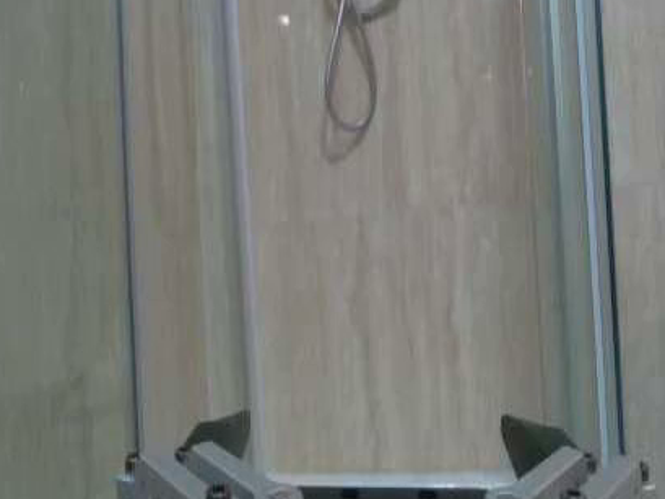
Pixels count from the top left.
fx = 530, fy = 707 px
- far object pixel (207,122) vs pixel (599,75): pixel (207,122)
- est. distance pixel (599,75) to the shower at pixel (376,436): 76 cm
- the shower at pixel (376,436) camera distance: 123 cm
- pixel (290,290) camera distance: 129 cm
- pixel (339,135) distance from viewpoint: 128 cm
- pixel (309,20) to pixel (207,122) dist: 32 cm
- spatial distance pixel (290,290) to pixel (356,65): 44 cm
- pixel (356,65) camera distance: 128 cm
